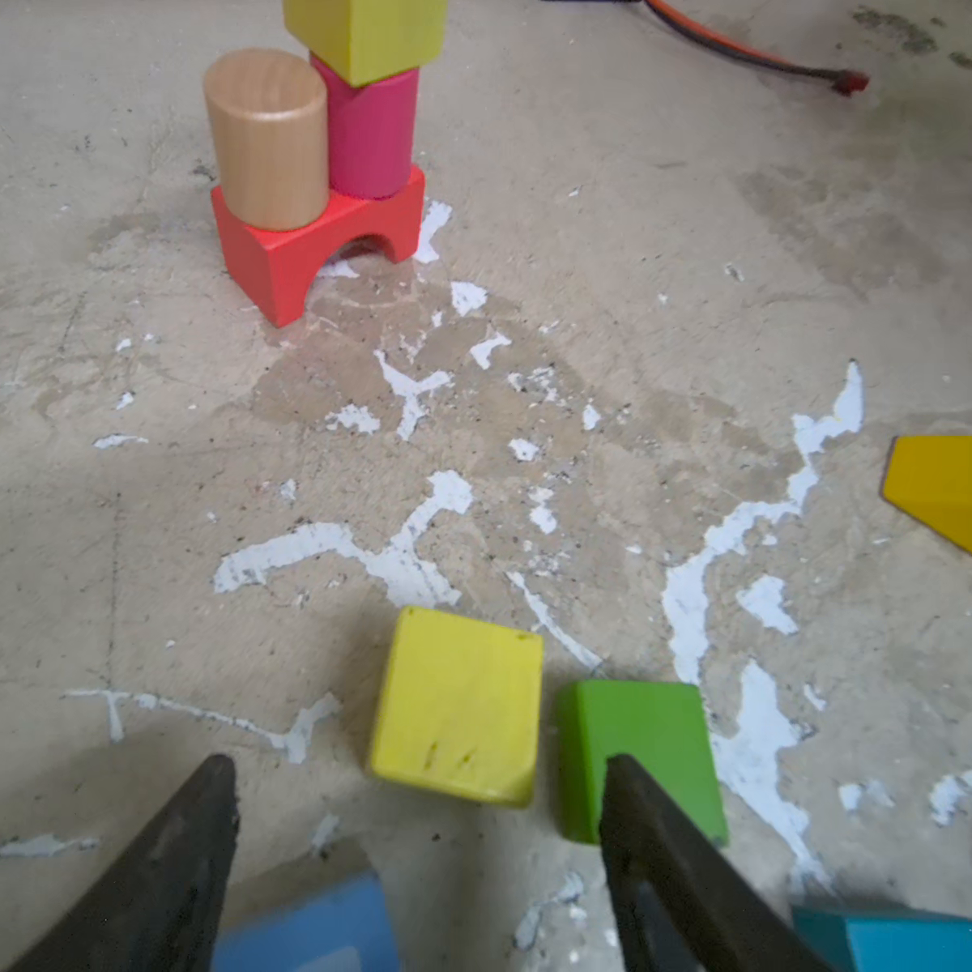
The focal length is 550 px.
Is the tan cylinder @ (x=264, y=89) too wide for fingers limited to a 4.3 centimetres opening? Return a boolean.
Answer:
false
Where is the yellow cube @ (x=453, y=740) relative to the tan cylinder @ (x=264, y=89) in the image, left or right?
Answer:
right
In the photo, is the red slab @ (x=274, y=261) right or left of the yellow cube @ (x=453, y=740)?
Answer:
left
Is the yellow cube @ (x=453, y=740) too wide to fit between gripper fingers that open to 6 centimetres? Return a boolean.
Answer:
false
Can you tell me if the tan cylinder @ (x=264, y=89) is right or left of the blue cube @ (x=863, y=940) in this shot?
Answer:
left
